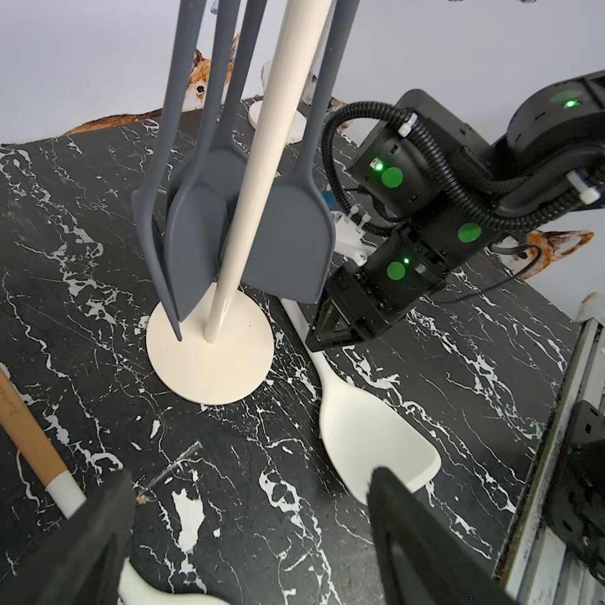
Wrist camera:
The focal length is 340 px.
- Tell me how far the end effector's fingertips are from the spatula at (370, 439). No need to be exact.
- 275 mm
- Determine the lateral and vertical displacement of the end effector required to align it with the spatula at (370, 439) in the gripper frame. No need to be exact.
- 114 mm right and 180 mm down
